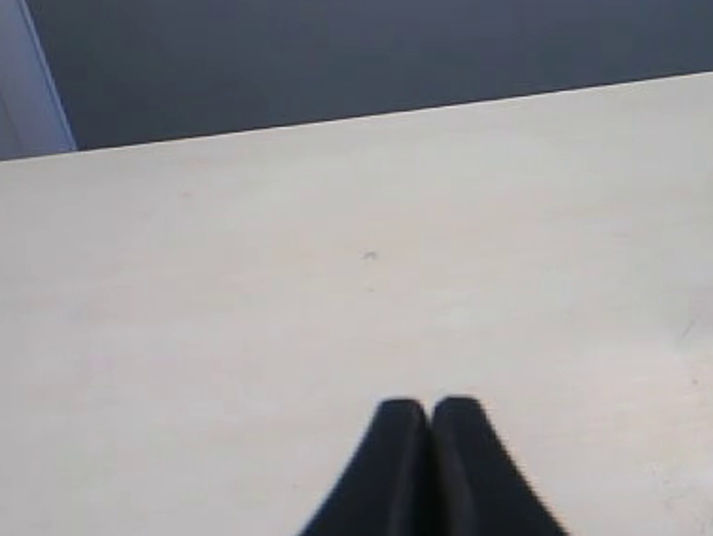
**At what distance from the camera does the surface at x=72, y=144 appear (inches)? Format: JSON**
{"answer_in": 41.8}

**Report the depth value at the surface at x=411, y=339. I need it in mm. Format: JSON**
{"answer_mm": 469}

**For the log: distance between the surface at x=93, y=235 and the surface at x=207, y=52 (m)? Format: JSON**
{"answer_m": 0.456}

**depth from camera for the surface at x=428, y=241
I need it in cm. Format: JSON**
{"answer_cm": 54.9}

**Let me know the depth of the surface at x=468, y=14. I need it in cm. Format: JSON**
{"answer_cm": 98.4}

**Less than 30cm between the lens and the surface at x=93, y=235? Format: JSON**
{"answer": false}

